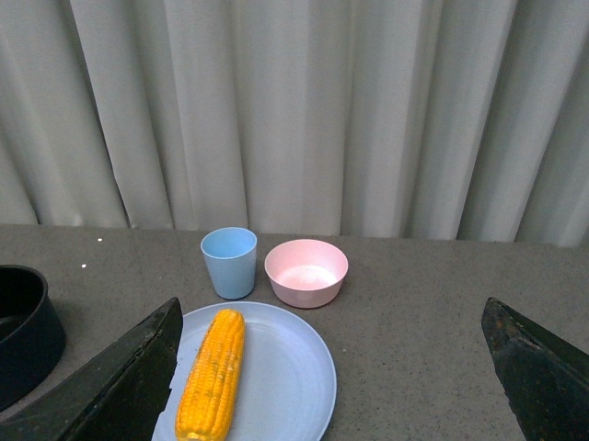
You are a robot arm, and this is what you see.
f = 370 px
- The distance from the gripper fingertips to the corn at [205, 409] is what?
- 284 millimetres
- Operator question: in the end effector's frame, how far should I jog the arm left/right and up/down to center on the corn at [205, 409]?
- 89 millimetres to the left, then 239 millimetres down
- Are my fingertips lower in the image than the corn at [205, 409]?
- no
